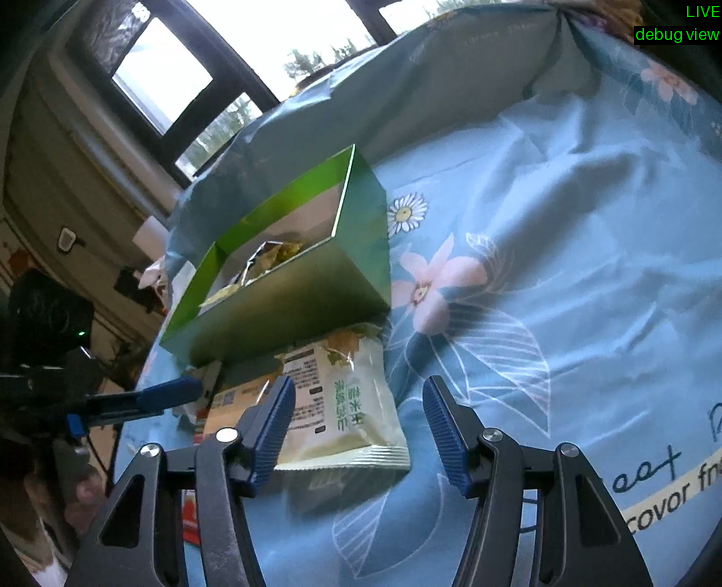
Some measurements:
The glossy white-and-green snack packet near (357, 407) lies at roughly 13.4cm from the camera.
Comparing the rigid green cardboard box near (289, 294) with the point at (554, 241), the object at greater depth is the rigid green cardboard box near (289, 294).
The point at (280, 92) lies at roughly 91.2cm from the camera.
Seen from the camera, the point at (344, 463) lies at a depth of 11.8cm.
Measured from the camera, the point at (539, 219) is 14.9cm away.
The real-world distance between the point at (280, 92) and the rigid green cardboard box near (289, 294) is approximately 121.7cm.
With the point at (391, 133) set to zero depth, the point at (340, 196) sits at -6.1cm.
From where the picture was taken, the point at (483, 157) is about 24.1cm away.
